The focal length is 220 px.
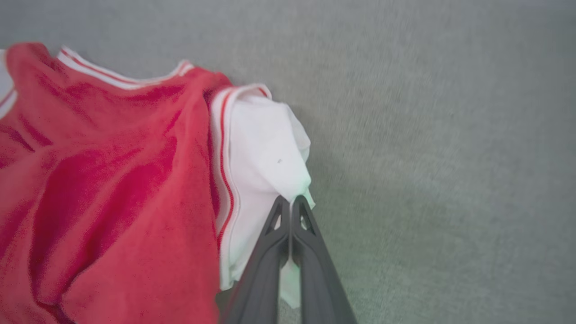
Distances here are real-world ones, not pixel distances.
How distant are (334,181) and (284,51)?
0.336 feet

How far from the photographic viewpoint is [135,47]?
185 mm

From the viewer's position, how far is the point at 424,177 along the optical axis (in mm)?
137

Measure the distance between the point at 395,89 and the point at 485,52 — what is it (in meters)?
0.071

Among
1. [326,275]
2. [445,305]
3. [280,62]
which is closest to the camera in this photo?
[326,275]

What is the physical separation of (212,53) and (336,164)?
0.127 m

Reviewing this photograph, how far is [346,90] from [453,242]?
114mm

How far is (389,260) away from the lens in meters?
0.132

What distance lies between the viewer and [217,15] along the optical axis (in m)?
0.182

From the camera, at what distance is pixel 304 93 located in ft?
0.512

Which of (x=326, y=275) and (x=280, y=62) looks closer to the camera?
(x=326, y=275)

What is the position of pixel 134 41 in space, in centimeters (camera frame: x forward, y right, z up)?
(18.7, -13.1, 10.3)

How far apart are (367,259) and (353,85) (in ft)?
0.370

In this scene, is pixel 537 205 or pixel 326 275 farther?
pixel 537 205

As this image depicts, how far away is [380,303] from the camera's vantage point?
129 millimetres

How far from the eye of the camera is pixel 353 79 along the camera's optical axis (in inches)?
6.08

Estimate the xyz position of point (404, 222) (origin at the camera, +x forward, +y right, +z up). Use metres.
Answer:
(0.134, 0.070, -0.037)

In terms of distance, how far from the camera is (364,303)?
0.428 ft

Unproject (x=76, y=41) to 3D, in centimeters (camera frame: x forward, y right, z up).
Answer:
(20.0, -19.7, 11.3)

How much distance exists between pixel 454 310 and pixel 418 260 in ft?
0.110

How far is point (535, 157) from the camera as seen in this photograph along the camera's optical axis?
0.435ft

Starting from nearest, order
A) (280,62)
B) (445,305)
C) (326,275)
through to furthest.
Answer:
(326,275) → (445,305) → (280,62)
